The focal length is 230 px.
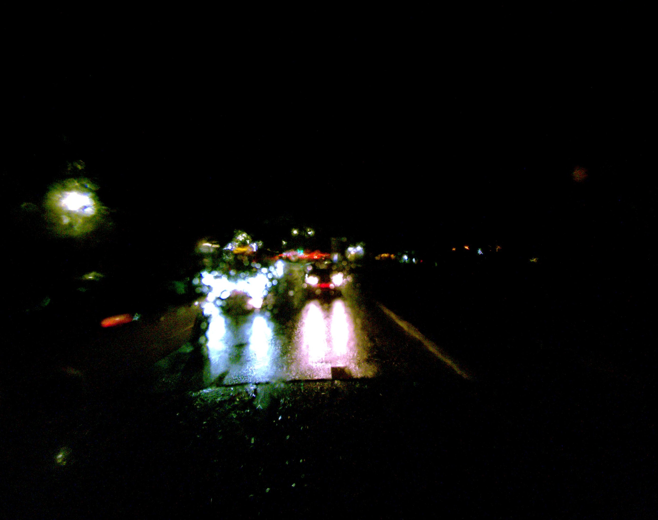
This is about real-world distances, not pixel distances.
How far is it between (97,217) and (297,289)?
36.1ft

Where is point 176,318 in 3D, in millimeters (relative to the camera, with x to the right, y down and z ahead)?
(-2441, 880, 3660)

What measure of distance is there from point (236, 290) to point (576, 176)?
850cm

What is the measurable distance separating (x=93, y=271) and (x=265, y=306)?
33.3 ft

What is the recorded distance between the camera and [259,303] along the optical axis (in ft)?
27.4

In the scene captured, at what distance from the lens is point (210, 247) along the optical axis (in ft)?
77.8

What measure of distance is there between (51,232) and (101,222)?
7.82ft

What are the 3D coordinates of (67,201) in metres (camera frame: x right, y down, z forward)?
(-12.04, -2.79, 10.60)

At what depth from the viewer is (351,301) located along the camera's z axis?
9.14 m

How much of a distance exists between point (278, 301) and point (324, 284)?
85.7 inches

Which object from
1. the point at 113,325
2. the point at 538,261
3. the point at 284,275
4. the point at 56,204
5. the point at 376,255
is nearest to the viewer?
the point at 113,325

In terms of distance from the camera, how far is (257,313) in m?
7.72

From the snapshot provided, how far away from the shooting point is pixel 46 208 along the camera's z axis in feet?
32.0

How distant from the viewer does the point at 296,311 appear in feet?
25.6

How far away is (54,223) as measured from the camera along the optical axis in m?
10.1

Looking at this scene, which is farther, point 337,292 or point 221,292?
point 337,292

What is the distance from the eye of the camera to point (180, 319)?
12.3 feet

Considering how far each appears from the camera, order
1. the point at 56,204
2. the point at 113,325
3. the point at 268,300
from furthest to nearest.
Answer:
the point at 56,204
the point at 268,300
the point at 113,325

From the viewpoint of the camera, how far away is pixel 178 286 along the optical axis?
410cm

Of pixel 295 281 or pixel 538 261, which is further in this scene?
pixel 295 281

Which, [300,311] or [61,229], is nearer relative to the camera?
[300,311]

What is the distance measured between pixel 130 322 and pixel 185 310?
1.33 m

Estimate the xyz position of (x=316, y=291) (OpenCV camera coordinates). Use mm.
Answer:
(-622, 1263, 10168)
